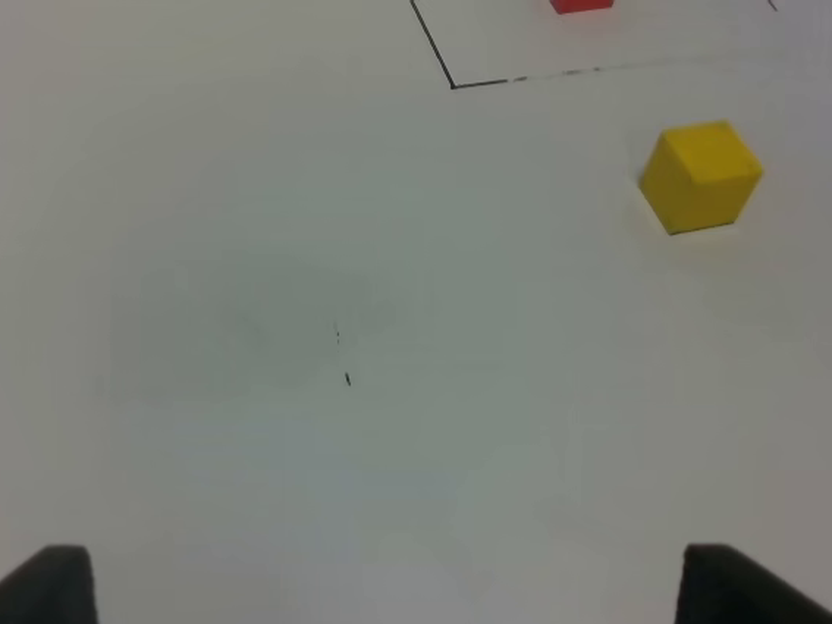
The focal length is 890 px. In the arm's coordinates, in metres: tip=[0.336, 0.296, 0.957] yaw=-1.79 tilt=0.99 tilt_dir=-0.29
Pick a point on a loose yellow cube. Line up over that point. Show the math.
Loose yellow cube: at (699, 178)
Where the gripper would land: below the image
Gap right in the image ~ 0.182 m
Gap up in the image ~ 0.274 m
Image right, in the arm's axes = (cos(yaw), sin(yaw)) = (cos(-1.79), sin(-1.79)) = (-0.217, -0.976)
Image up, in the arm's axes = (-sin(yaw), cos(yaw)) = (0.976, -0.217)
Move = gap right * image right + gap up * image up = 0.182 * (-0.217, -0.976) + 0.274 * (0.976, -0.217) = (0.228, -0.237) m
Goal = tip + move = (0.336, 0.296) + (0.228, -0.237) = (0.564, 0.059) m
Distance to move = sqrt(0.228**2 + (-0.237)**2) = 0.329 m
Already lined up (within 0.02 m)? 0.329 >= 0.02, so no
